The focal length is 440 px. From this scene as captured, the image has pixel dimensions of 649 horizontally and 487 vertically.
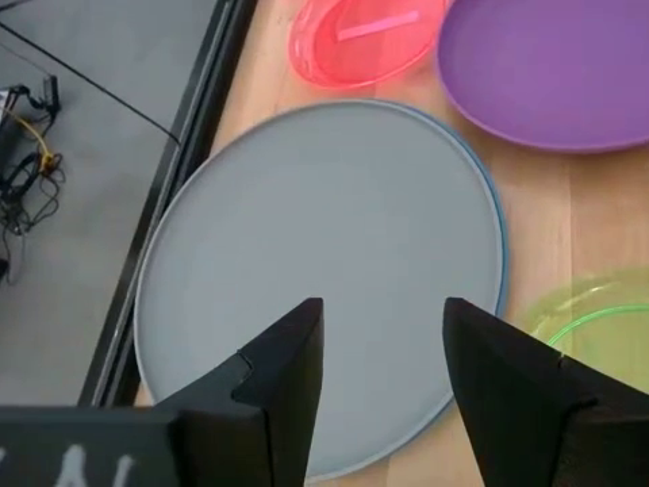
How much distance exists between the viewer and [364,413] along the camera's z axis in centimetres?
24.5

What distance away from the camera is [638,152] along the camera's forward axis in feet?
0.800

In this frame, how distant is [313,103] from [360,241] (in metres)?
0.128

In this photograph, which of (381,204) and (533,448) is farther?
(381,204)

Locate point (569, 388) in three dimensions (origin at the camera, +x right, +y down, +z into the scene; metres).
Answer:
(0.035, 0.021, 0.061)

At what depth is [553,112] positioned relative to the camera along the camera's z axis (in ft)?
0.905

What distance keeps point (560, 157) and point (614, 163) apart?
0.030 metres

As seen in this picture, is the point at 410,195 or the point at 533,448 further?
the point at 410,195

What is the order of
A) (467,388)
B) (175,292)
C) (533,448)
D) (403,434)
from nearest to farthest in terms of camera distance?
(533,448) < (467,388) < (403,434) < (175,292)

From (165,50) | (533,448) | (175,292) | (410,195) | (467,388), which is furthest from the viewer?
(165,50)

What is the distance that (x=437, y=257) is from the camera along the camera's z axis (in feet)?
0.862

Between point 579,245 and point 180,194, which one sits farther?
point 180,194

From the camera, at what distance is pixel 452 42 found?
32.1 cm

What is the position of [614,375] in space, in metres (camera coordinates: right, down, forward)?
(0.144, 0.066, 0.208)

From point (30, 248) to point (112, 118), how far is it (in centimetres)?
74.5

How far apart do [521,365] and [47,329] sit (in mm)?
2177

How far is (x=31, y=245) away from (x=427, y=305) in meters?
2.388

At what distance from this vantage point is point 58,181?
7.417ft

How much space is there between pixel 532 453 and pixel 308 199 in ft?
0.897

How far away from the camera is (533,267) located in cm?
24.6

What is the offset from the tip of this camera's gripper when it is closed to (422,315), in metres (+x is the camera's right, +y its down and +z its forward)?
(0.042, 0.022, 0.145)

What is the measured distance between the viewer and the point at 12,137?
2.477 m

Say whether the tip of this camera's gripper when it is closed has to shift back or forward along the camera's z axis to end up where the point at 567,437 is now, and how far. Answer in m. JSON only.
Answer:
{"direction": "back", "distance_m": 0.052}

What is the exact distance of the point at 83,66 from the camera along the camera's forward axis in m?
2.612

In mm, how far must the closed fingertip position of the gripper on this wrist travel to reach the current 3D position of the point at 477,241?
163

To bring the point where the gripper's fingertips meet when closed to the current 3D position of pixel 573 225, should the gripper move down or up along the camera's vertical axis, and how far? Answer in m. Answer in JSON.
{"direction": "up", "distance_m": 0.031}

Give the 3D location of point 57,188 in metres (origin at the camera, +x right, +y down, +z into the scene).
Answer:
(-1.328, -0.272, 2.242)
